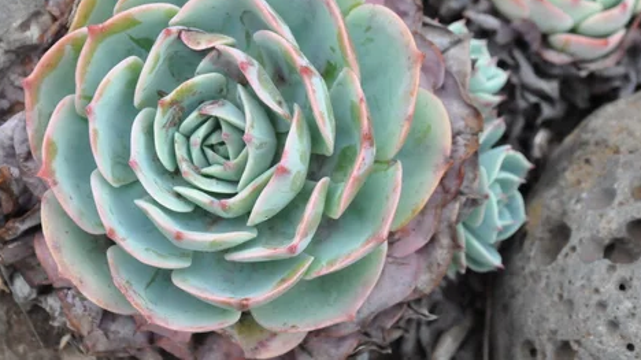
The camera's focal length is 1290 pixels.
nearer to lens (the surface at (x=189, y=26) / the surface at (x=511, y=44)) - the surface at (x=189, y=26)
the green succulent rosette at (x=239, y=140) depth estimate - 42 centimeters
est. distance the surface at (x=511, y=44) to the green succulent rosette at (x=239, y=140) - 18 centimeters
